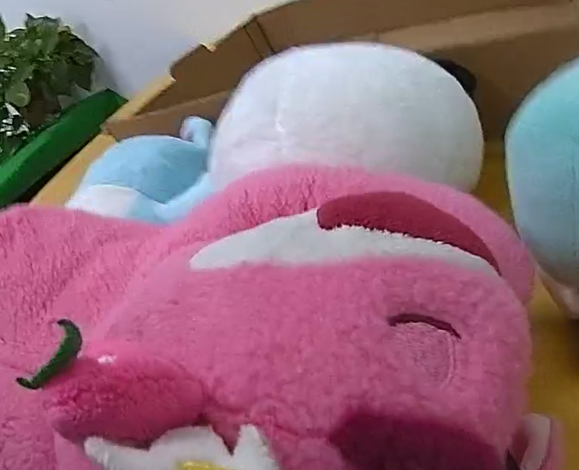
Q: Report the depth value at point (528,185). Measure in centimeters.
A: It's about 18.2 cm away.
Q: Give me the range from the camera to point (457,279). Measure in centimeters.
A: I'd estimate 9.9 cm.
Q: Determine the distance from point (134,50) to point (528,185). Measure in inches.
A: approx 51.9 in
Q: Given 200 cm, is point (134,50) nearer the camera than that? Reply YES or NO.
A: YES.
